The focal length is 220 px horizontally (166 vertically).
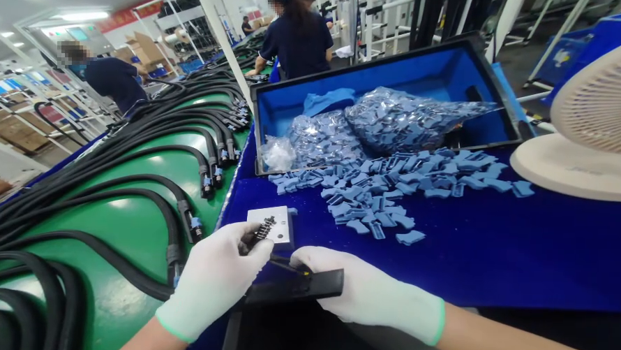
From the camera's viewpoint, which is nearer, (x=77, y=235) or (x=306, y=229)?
(x=306, y=229)

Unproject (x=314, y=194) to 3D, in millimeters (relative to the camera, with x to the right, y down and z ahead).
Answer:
(8, 61, 533)

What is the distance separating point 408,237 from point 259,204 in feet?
1.079

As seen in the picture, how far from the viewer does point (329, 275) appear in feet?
0.773

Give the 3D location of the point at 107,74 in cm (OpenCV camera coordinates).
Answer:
(-169.3, -112.1, 164.7)

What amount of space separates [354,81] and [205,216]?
0.737m

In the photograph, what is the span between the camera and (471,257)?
38.8 cm

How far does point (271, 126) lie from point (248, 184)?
1.193ft

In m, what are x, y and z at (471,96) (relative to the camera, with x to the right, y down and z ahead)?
(0.427, -0.279, 0.711)

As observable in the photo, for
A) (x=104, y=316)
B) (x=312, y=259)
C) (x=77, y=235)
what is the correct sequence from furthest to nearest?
(x=77, y=235) → (x=104, y=316) → (x=312, y=259)

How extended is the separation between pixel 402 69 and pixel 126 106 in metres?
2.398

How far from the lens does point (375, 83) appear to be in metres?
0.803

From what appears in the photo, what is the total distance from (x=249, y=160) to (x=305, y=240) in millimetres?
448

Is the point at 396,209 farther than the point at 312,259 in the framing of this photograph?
Yes

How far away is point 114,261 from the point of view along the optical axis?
0.490m

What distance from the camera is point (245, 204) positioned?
1.801 feet

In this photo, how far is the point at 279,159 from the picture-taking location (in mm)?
639

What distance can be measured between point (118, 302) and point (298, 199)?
522mm

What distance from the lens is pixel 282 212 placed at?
1.437ft

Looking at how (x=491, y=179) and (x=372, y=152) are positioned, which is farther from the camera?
(x=372, y=152)

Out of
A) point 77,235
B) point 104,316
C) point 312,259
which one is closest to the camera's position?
point 312,259

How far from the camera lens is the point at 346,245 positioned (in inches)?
16.34

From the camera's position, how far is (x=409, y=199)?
489mm
